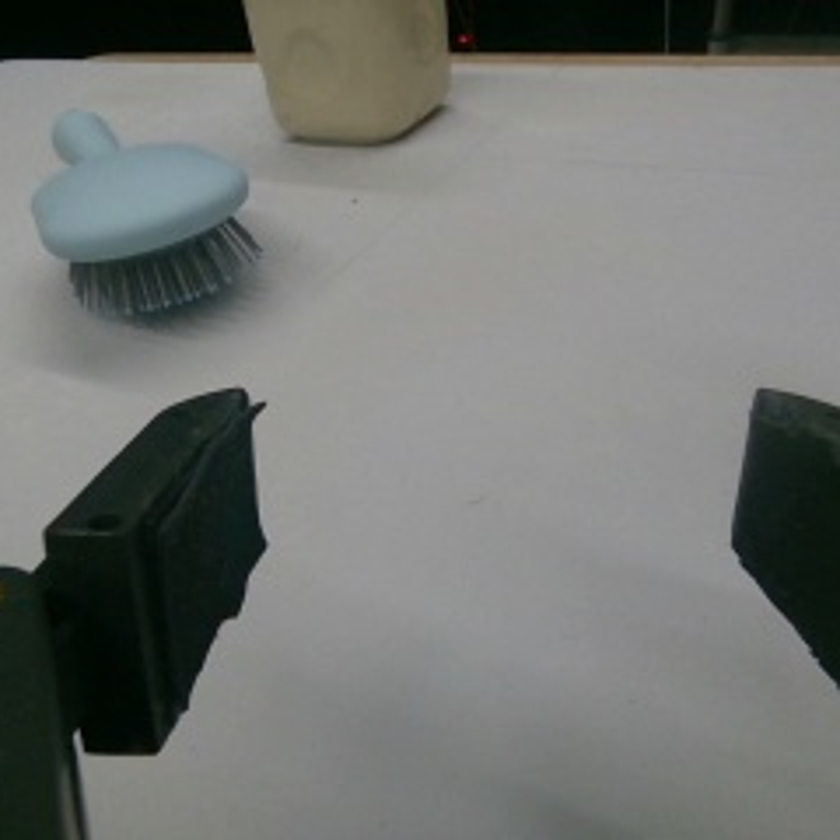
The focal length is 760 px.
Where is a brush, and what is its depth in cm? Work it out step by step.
Location: (131, 211)
Opposite edges: (36, 193), (249, 262)
Span in pixels = √((249 - 36)² + (262 - 193)²) = 224 px
Actual span ≈ 7.4 cm
Depth = focal length × actual span / span in pixels = 760 × 7.4 / 224 = 25.1 cm
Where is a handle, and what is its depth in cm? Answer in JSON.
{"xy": [85, 138], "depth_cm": 30.8}
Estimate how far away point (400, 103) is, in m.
0.371
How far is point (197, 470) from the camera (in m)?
0.081
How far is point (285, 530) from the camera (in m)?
0.182
